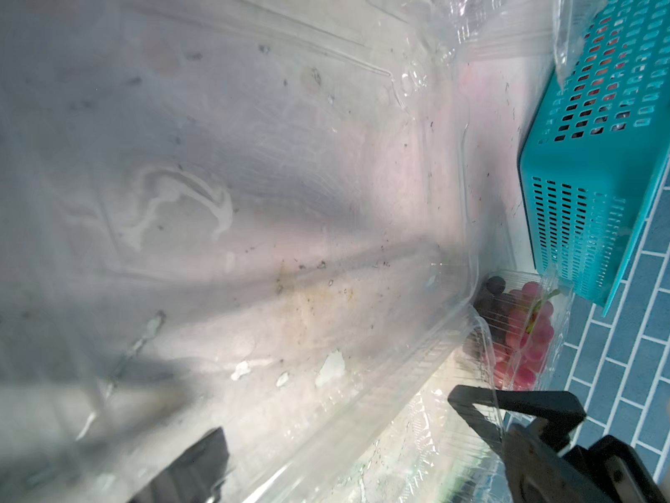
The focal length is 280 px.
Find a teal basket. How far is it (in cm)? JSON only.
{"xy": [599, 142], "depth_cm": 22.9}
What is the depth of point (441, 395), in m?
0.291
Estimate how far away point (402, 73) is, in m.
0.138
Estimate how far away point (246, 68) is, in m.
0.089
